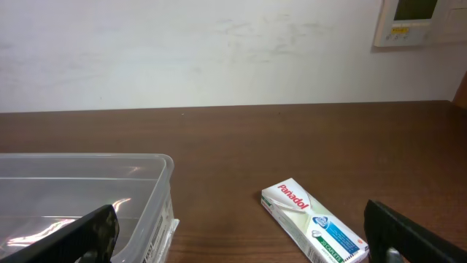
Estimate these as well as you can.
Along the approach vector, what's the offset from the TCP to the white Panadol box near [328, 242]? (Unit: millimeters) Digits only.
98
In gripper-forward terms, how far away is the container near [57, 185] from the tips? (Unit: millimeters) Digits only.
165
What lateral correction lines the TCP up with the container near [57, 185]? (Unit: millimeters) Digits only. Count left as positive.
219
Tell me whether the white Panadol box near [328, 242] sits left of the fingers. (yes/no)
No.
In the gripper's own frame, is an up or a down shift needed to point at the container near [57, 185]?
down
